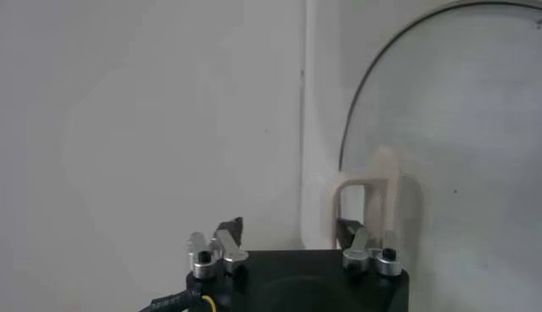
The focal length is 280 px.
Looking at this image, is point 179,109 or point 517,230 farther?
point 179,109

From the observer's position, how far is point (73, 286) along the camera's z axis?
0.53 metres

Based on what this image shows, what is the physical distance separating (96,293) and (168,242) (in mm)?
177

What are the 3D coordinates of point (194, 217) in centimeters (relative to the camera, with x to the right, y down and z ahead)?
(-15.2, 11.3, 53.4)

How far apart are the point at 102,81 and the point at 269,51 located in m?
0.29

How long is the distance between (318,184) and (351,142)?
14.6cm

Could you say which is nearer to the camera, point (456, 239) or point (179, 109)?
point (456, 239)

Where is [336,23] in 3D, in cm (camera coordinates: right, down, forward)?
(7.7, -16.4, 33.7)

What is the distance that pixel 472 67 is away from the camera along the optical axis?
0.491 feet

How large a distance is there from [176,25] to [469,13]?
0.43 meters

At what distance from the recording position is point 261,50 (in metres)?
0.48

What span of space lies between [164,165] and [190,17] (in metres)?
0.26

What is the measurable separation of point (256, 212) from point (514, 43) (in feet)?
1.55

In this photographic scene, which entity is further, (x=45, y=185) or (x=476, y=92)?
(x=45, y=185)

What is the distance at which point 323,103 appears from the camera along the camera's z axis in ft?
1.29

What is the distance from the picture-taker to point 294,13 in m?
0.48

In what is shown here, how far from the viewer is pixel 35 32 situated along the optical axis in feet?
1.43

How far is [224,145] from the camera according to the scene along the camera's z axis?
0.51 m

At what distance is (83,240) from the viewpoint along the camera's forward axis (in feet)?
1.69

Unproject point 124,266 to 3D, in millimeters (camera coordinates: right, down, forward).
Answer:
(-291, 210, 537)

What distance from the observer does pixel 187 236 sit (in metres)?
0.54

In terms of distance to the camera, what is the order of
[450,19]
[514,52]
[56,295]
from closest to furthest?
1. [514,52]
2. [450,19]
3. [56,295]

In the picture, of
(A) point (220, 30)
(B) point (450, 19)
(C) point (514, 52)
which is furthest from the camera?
(A) point (220, 30)
